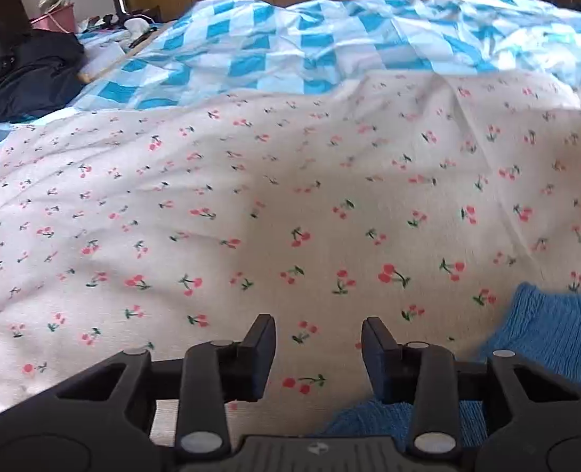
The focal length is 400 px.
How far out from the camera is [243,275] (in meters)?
0.232

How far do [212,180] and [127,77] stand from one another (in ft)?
1.336

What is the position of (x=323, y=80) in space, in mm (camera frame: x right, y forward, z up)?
(38, 447, 185)

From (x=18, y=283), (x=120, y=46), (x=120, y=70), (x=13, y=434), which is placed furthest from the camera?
(x=120, y=46)

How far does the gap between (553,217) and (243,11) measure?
79.3 cm

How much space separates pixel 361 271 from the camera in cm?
22.6

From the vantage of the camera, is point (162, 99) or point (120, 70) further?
point (120, 70)

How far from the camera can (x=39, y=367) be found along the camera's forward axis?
0.616ft

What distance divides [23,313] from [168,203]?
0.452 ft

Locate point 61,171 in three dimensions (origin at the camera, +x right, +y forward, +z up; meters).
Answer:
(-0.233, 0.352, 0.064)

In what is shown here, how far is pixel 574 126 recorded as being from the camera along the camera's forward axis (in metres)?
0.260

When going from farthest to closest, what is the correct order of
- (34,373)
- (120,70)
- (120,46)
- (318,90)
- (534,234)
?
(120,46) → (120,70) → (318,90) → (534,234) → (34,373)

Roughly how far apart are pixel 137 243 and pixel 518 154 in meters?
0.290

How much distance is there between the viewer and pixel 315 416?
0.524ft

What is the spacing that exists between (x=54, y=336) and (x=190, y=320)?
0.091 meters

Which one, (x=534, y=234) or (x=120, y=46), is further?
(x=120, y=46)

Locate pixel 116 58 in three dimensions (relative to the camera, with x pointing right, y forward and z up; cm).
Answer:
(-38.1, 73.8, 37.9)

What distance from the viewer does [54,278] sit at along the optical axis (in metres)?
0.243

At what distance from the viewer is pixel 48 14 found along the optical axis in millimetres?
957

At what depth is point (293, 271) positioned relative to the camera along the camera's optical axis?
9.11 inches

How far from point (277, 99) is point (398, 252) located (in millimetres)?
258

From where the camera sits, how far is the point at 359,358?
184mm

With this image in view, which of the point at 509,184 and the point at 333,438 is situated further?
the point at 509,184
